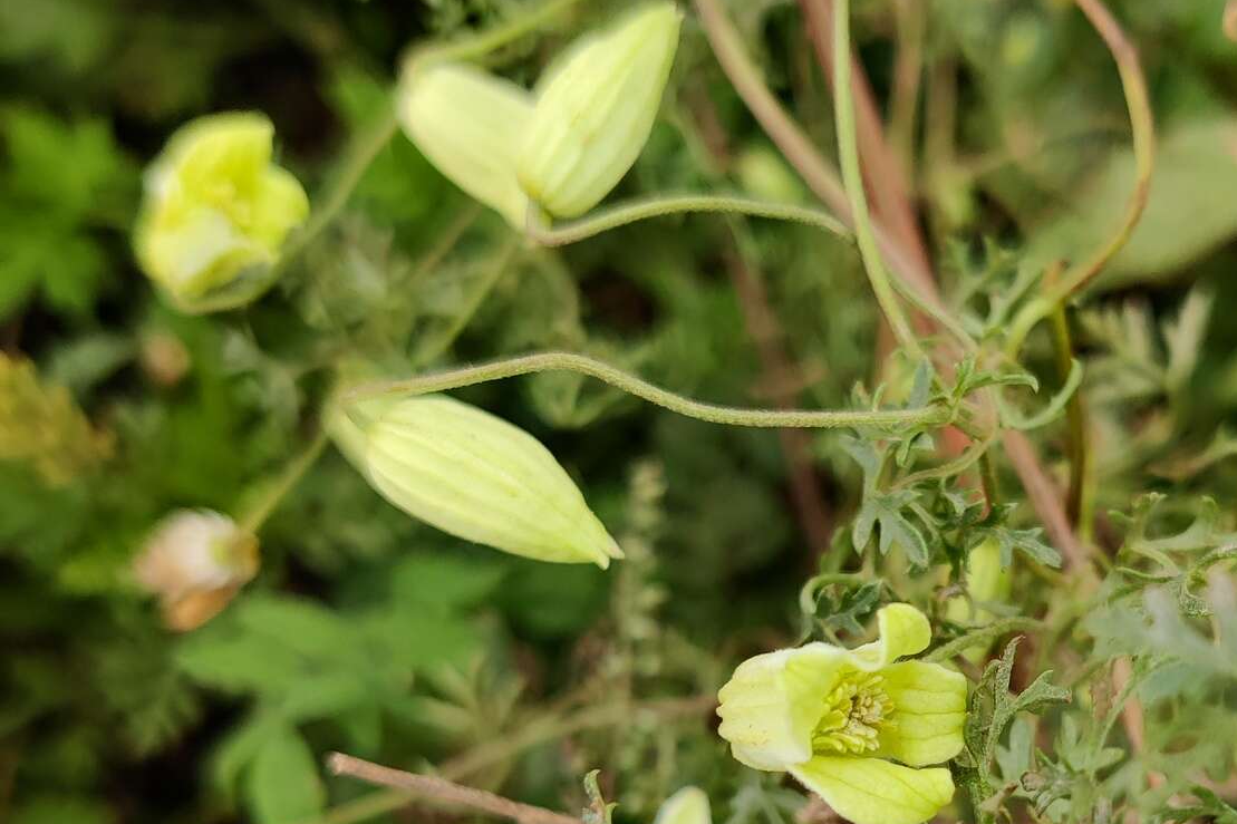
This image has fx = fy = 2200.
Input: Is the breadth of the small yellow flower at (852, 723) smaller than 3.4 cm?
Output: yes
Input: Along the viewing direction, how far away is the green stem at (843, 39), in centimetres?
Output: 18
